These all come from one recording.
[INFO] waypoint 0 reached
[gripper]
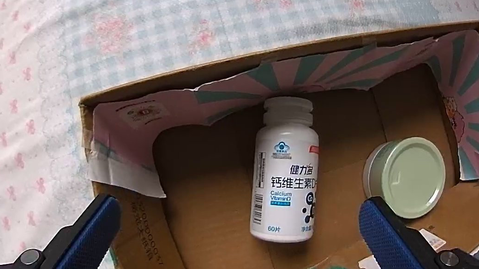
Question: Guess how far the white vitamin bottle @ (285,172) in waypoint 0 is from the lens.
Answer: 19.0 centimetres.

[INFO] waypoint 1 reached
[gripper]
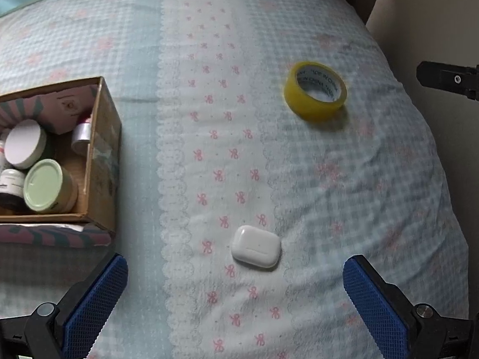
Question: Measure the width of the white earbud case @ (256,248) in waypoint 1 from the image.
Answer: 6.0 centimetres.

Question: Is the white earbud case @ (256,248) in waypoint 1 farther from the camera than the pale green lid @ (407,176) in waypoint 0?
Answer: Yes.

